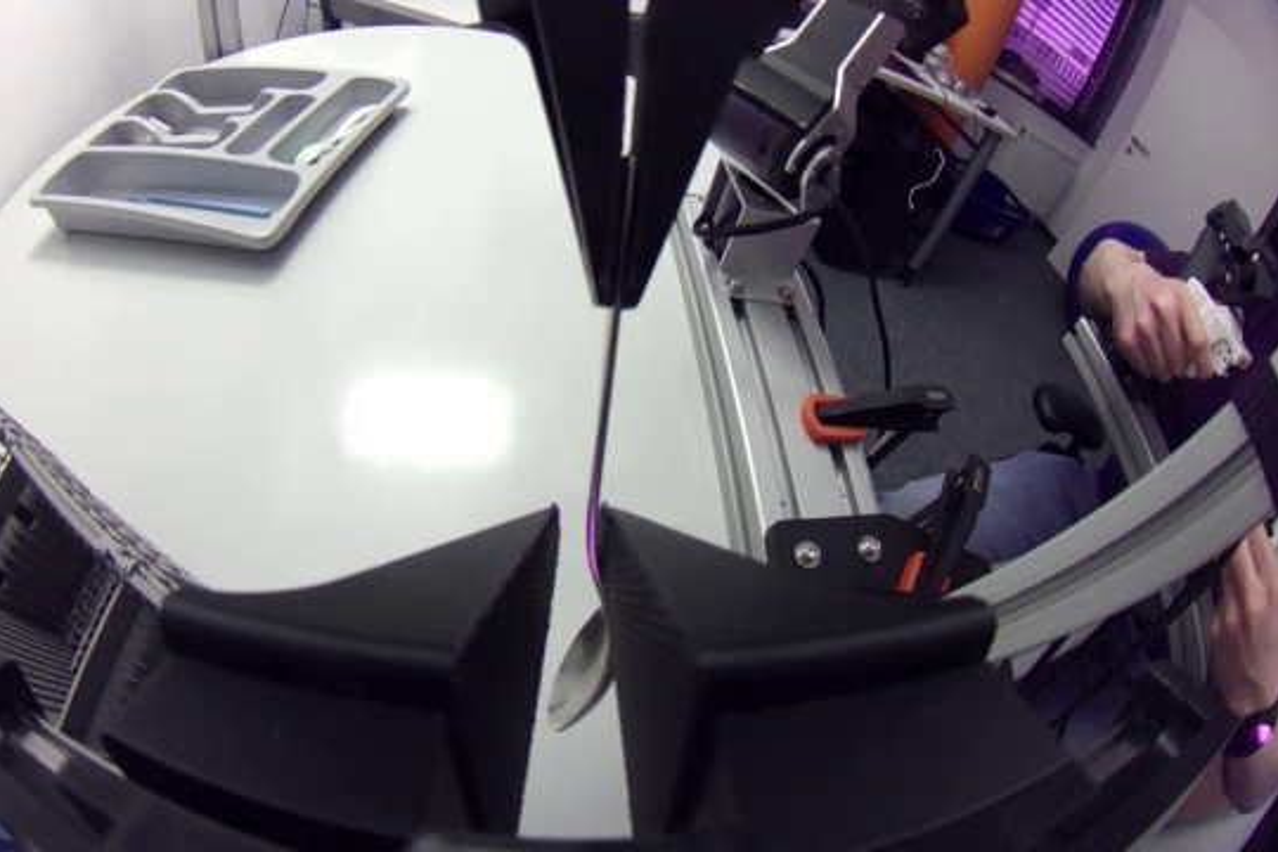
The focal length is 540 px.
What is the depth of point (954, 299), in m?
1.706
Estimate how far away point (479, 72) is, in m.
0.593
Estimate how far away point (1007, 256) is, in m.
2.079
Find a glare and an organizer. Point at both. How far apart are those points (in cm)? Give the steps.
Glare: pixel (424, 415), depth: about 30.1 cm
Organizer: pixel (204, 164), depth: about 36.6 cm
Gap in the image plane: about 32.8 cm
Depth gap = 36.6 - 30.1 = 6.5 cm
Straight-line distance = sqrt(gap in the image plane^2 + depth gap^2) = sqrt(32.8^2 + 6.5^2) = 33.4 cm
